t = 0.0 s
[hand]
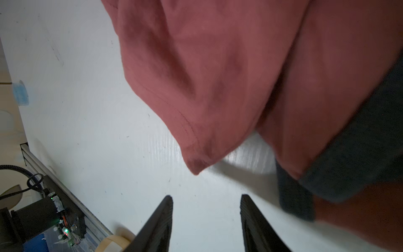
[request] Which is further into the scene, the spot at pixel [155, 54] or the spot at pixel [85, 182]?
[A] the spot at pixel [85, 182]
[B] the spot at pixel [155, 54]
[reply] A
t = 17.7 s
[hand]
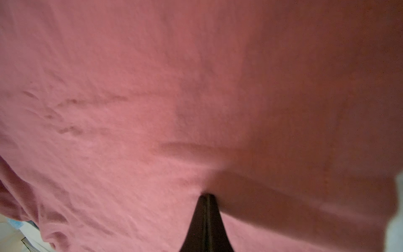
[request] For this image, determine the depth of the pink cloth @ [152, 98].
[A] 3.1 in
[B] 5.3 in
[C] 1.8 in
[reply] A
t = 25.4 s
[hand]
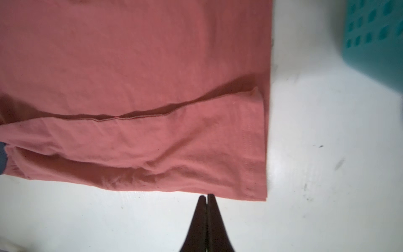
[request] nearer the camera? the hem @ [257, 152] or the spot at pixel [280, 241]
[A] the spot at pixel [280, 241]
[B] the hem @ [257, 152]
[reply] B
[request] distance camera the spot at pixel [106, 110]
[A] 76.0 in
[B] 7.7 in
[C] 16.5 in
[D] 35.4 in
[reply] B
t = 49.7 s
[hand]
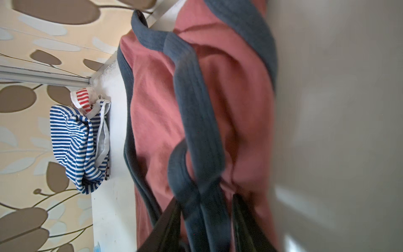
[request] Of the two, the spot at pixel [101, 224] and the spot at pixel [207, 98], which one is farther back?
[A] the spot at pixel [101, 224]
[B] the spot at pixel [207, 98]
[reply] A
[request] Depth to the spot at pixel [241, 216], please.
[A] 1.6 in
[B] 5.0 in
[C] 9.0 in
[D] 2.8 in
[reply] D
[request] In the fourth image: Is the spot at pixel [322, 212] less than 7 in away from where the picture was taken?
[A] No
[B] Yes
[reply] B
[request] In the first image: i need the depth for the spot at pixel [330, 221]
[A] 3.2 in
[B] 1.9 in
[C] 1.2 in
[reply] A
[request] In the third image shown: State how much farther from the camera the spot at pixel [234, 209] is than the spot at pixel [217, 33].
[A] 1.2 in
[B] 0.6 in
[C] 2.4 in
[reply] C
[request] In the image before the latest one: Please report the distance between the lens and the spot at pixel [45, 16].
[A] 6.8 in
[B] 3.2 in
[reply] A
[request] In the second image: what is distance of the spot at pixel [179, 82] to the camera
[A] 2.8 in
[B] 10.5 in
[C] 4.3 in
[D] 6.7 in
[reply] A
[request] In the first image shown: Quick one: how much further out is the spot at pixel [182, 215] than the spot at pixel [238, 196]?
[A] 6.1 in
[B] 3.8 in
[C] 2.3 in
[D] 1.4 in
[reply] D
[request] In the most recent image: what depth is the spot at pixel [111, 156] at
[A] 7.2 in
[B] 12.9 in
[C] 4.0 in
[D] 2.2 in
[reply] B
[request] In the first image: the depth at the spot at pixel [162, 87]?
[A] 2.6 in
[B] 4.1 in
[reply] B
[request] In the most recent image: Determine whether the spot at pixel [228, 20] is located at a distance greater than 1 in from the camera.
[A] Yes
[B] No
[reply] A
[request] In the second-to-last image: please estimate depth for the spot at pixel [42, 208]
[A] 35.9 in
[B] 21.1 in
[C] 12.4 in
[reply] C
